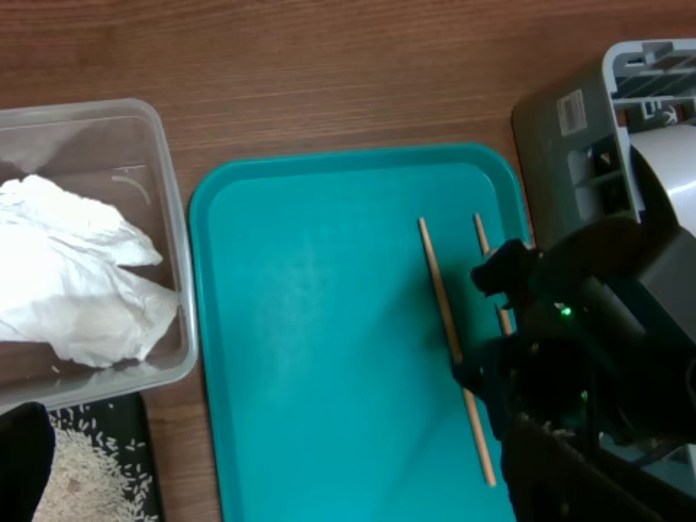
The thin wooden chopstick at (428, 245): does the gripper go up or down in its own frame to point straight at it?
down

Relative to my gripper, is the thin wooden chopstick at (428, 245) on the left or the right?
right

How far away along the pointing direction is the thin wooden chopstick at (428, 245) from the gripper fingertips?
32.3 cm

